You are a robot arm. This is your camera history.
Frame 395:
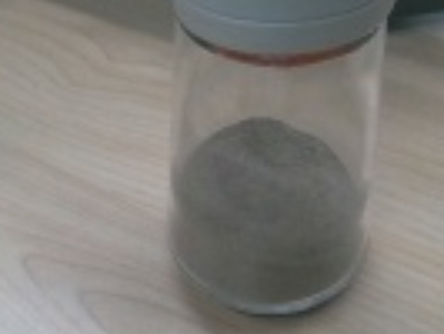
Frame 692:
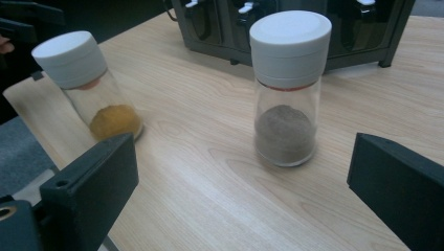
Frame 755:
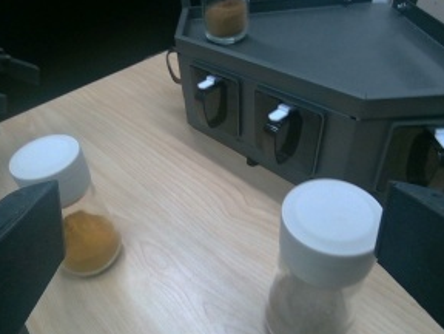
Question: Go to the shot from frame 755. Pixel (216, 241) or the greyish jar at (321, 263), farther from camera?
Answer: Pixel (216, 241).

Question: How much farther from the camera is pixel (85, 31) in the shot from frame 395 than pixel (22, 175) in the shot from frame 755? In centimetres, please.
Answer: 13.9 cm.

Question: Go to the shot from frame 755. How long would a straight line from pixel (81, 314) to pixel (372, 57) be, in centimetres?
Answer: 39.1 cm.

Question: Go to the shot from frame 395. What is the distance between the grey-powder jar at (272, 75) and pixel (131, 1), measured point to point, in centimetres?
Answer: 22.6 cm.

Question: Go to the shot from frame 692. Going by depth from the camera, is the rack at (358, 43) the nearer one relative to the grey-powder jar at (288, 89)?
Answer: No.

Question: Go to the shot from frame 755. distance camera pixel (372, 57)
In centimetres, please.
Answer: 38.3 cm.

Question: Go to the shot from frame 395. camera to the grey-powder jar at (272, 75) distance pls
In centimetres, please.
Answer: 17.8 cm.

